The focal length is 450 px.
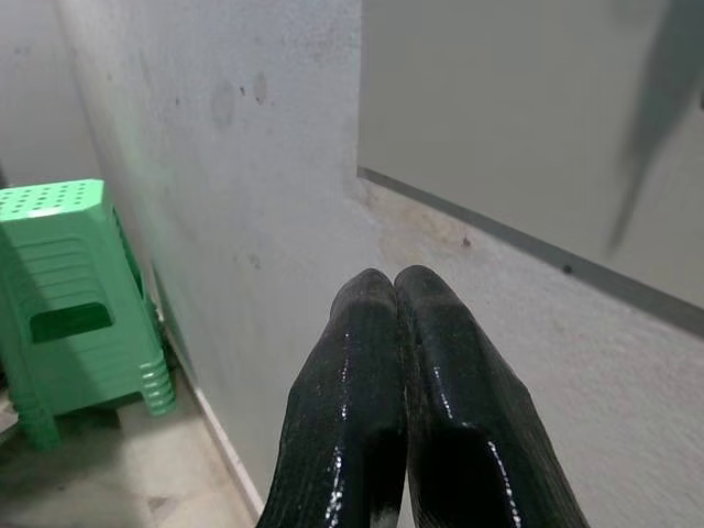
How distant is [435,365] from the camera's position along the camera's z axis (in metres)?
0.064

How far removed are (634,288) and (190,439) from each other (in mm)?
1144

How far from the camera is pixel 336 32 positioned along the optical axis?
0.267 m

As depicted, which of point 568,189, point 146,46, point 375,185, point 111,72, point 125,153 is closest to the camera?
point 568,189

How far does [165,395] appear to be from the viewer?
1.139 meters

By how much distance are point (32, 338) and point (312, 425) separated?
3.786 ft

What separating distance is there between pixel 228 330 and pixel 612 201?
639 mm

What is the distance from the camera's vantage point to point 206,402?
108.7 centimetres

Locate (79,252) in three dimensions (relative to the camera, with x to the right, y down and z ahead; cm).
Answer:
(-59.0, -1.6, 95.4)

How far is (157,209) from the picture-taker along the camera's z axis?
936 mm

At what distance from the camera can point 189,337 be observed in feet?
3.371

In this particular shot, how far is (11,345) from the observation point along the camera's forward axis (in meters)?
0.952

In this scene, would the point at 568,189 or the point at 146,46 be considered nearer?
the point at 568,189

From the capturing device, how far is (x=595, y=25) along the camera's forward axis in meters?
0.145

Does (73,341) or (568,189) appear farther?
(73,341)

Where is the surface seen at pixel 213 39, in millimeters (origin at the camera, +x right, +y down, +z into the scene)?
(-137, -215, 433)

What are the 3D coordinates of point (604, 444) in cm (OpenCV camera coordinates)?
(10.4, 7.7, 18.6)

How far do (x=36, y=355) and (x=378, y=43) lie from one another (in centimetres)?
107.8

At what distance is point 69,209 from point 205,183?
519 millimetres

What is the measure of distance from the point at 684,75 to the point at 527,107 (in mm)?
52

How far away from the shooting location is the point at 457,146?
208 mm

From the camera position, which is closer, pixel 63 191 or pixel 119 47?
pixel 119 47

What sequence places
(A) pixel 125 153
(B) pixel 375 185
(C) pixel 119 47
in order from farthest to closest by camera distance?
1. (A) pixel 125 153
2. (C) pixel 119 47
3. (B) pixel 375 185
